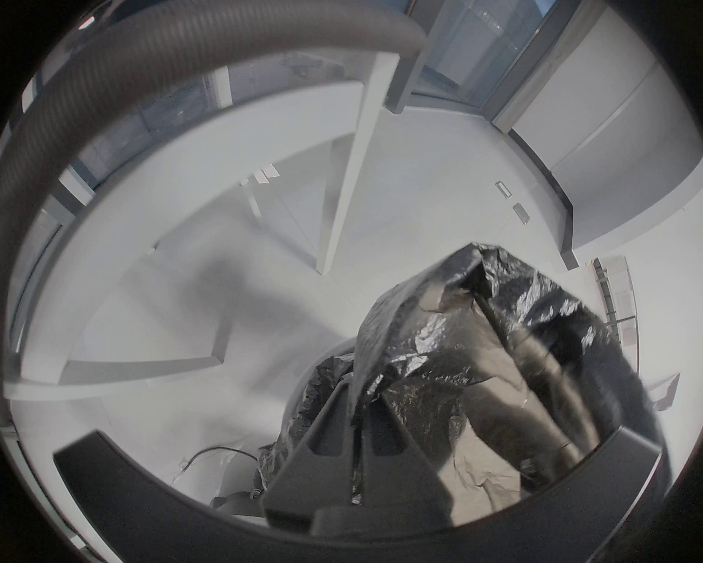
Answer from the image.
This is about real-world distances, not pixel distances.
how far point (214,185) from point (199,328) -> ~41.9 centimeters
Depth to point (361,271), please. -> ~48.8 centimeters
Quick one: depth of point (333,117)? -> ~10.5 centimeters
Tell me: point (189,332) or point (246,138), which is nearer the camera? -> Point (246,138)
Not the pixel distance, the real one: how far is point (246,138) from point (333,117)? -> ~6.4 centimeters
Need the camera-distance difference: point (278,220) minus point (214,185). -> ~39.5 centimeters
